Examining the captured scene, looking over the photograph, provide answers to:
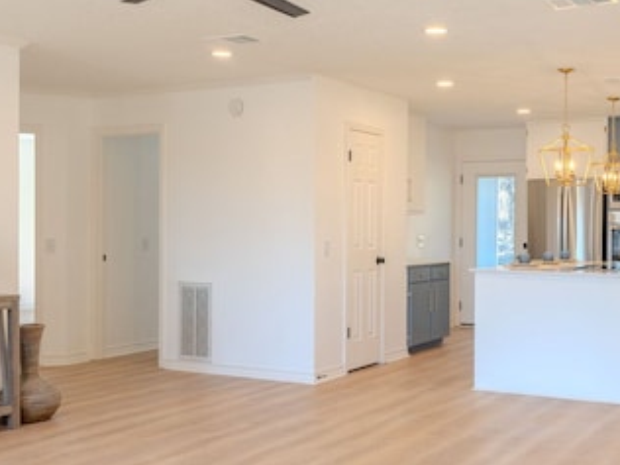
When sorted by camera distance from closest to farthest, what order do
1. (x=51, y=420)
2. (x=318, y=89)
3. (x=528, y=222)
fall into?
(x=51, y=420)
(x=318, y=89)
(x=528, y=222)

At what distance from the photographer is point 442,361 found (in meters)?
7.95

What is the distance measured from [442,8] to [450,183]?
607cm

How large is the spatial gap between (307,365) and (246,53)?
2.49 metres

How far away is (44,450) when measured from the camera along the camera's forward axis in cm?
497

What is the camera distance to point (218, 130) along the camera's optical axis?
24.4 feet

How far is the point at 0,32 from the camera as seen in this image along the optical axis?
5.53 metres

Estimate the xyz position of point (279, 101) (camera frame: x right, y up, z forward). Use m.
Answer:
(-0.24, 1.06, 7.11)

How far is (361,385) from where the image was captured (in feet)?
22.5

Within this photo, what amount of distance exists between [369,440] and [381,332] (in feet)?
9.37

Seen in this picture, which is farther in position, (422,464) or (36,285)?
(36,285)

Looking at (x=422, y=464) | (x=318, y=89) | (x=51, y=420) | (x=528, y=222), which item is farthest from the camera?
(x=528, y=222)

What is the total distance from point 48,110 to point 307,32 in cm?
345

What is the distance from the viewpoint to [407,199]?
866 centimetres

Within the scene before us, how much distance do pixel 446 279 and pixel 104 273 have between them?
135 inches

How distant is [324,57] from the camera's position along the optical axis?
623 centimetres

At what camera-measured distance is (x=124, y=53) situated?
243 inches

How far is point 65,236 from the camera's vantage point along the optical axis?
8021 millimetres

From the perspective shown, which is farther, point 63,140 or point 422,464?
point 63,140

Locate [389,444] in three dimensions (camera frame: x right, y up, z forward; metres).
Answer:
(0.46, -1.21, 4.97)

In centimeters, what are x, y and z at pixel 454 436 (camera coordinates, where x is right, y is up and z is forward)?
(85, -120, 510)

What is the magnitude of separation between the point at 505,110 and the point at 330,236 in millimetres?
2839

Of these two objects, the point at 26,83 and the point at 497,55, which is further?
the point at 26,83
